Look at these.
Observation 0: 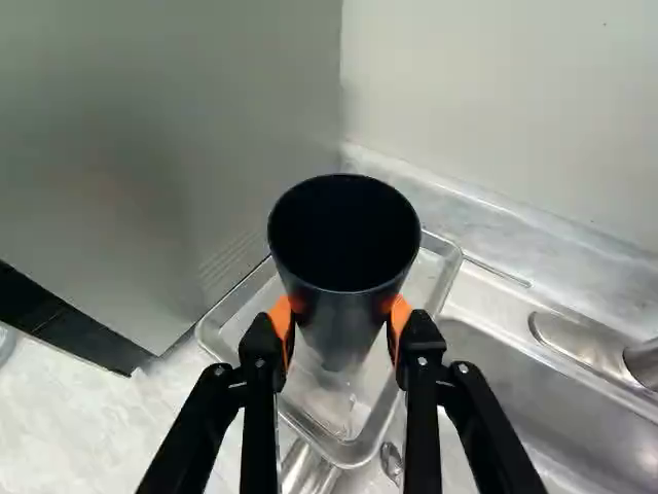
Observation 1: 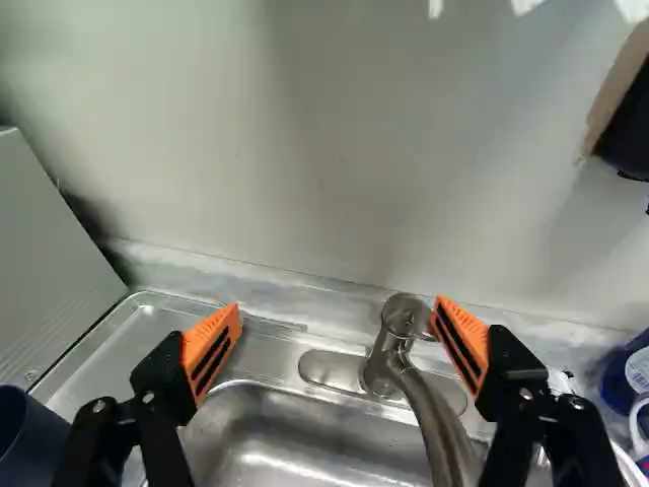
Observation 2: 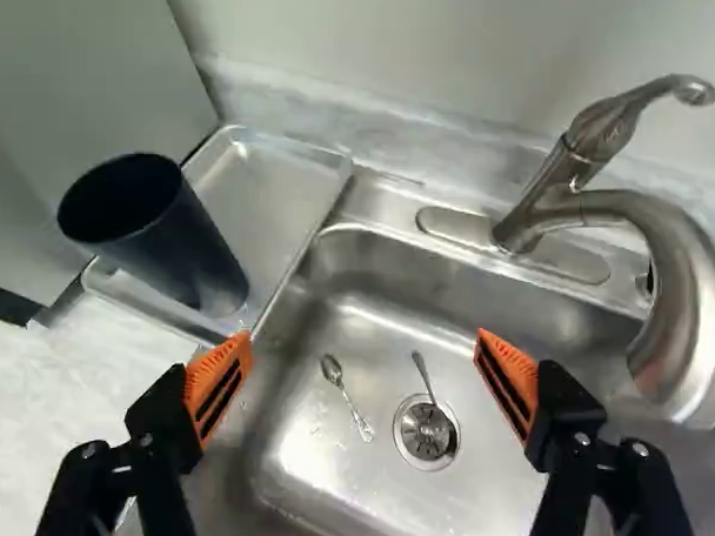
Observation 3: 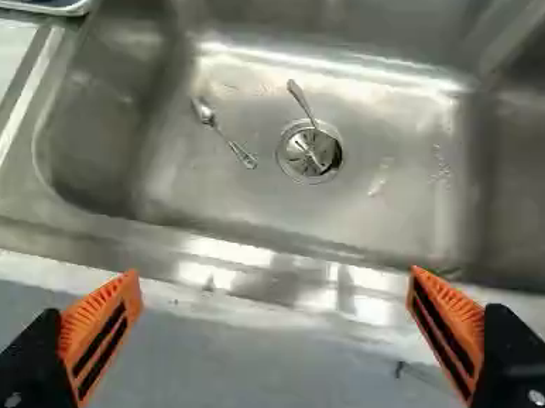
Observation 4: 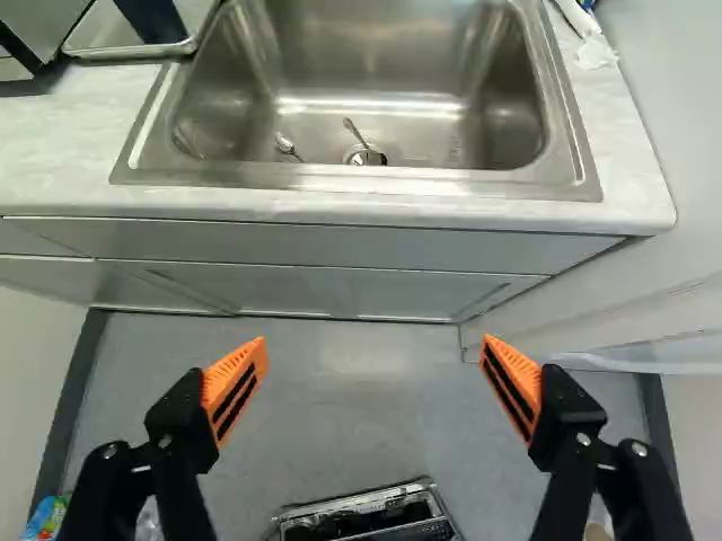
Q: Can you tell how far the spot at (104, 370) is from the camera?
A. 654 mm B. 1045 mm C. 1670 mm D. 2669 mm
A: B
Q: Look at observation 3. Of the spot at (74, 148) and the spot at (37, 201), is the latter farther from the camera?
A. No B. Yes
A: A
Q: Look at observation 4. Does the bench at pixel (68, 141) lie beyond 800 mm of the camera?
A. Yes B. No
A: B
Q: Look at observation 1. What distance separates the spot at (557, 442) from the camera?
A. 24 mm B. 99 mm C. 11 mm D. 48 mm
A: B
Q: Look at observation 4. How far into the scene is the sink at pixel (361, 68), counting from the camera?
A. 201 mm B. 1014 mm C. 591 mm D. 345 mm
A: C
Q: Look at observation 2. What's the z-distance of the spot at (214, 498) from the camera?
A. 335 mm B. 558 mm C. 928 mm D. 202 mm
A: A
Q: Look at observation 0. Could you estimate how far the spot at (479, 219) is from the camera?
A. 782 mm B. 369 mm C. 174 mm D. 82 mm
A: B
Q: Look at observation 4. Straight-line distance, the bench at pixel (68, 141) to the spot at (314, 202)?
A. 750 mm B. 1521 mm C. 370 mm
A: C
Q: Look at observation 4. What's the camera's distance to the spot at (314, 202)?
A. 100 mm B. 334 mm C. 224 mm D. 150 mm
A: B
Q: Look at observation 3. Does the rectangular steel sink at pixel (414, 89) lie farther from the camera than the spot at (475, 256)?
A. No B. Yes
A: B
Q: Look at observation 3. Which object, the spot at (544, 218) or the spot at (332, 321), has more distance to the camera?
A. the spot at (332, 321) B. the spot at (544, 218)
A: B
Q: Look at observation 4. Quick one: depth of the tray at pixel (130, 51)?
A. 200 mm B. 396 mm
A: B
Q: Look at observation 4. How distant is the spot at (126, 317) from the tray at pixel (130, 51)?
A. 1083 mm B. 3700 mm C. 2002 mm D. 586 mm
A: A
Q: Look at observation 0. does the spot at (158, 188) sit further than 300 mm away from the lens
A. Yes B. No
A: B
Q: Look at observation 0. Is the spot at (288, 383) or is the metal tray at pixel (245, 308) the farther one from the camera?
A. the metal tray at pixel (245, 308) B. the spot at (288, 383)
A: A
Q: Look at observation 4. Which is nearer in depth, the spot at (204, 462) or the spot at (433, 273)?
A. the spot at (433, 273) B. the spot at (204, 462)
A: B
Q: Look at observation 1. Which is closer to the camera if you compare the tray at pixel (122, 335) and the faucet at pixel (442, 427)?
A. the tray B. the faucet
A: B
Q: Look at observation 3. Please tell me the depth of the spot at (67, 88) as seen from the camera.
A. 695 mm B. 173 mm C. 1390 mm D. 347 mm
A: D
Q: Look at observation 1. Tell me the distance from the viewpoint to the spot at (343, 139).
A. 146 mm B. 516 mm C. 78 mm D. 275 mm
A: D
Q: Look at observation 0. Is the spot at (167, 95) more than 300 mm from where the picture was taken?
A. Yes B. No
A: B
